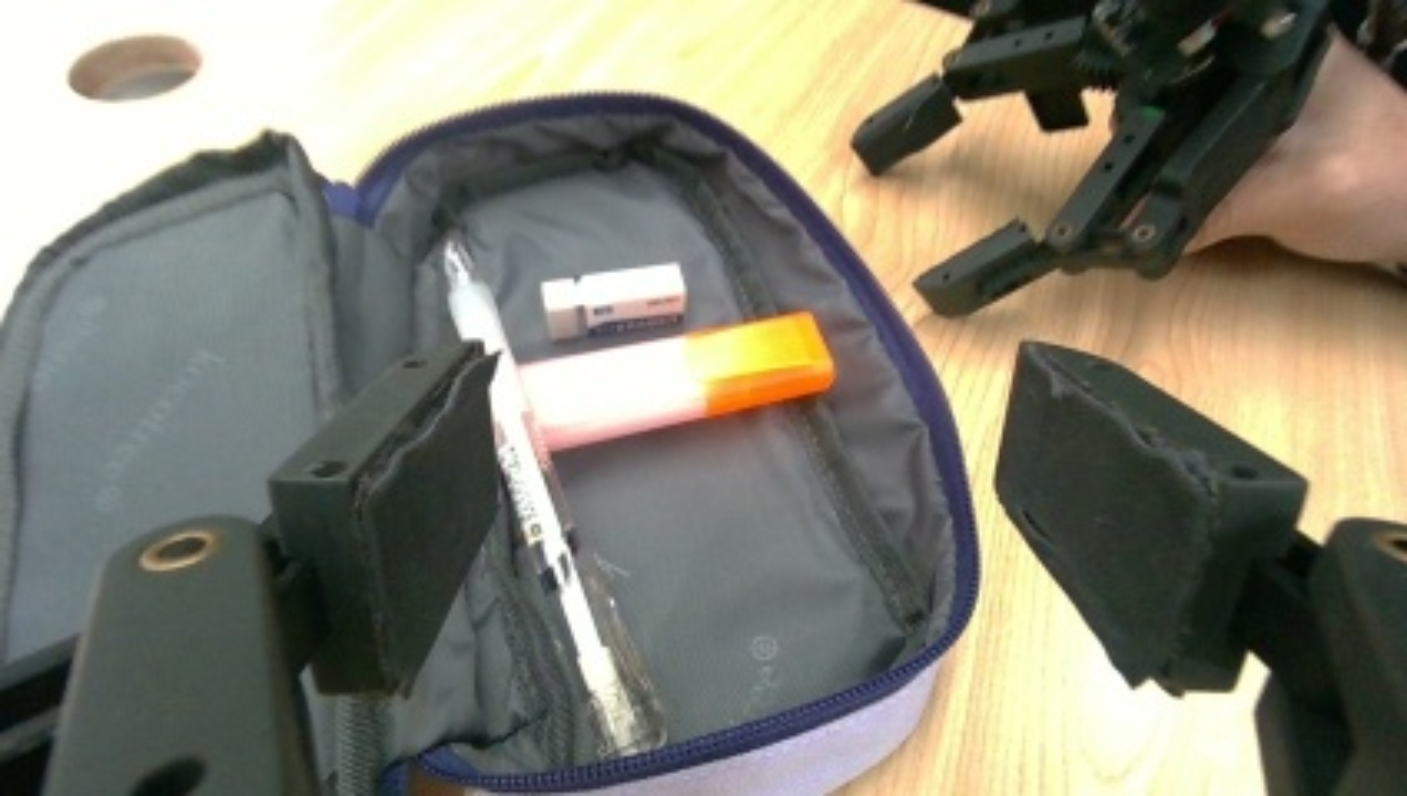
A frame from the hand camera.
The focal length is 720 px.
The real-world width of the small white rectangular eraser at 608,303 is close to 18 mm.
The camera sees the orange-capped marker at 608,393 at a depth of 194 mm.
If the small white rectangular eraser at 608,303 and the orange-capped marker at 608,393 were placed side by side, the bigger would be the orange-capped marker.
In this photo, of the pen at 612,671 and the small white rectangular eraser at 608,303, the more distant one is the small white rectangular eraser.
